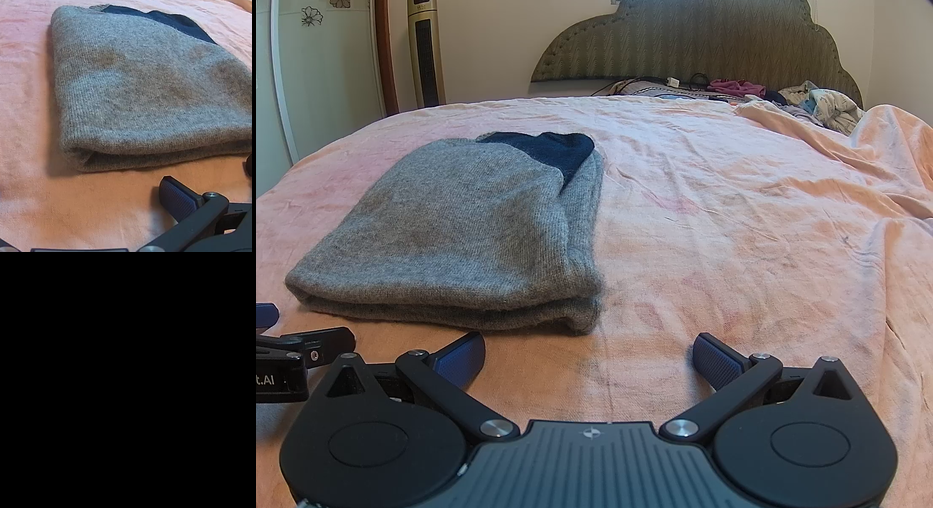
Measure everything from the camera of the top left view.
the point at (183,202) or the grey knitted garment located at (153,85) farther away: the grey knitted garment located at (153,85)
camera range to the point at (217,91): 21.1 centimeters
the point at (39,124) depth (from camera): 17.5 centimeters
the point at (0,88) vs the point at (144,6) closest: the point at (0,88)
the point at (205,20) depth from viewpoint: 45.3 centimeters
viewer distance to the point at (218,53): 24.2 centimeters
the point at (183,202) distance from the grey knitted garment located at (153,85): 10.6 centimeters
